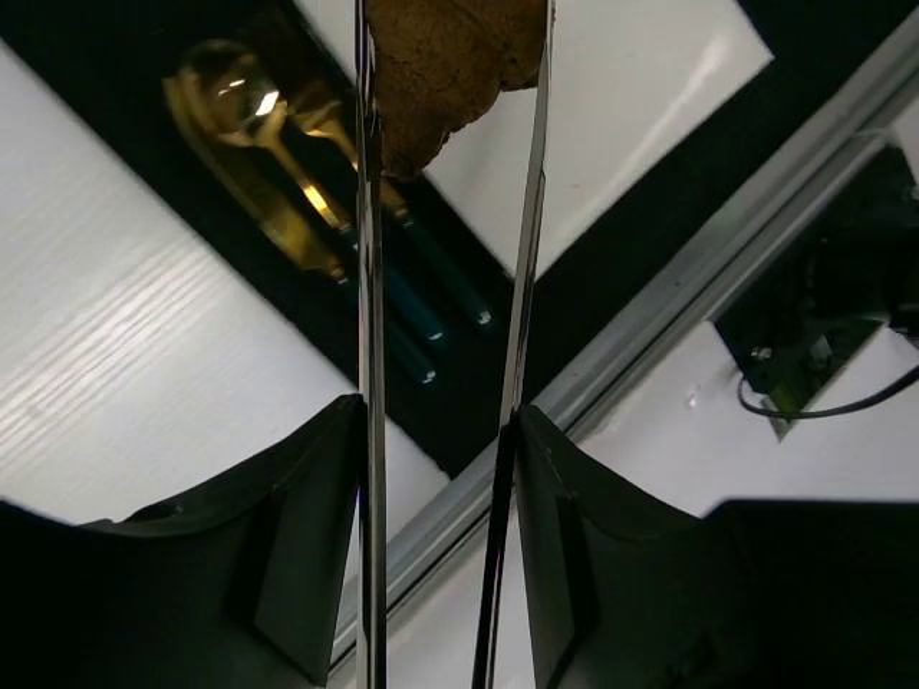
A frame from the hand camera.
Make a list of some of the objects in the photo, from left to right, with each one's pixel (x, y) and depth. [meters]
1. black placemat: [108, 59], 0.244 m
2. gold spoon: [223, 83], 0.255 m
3. white plate: [632, 79], 0.320 m

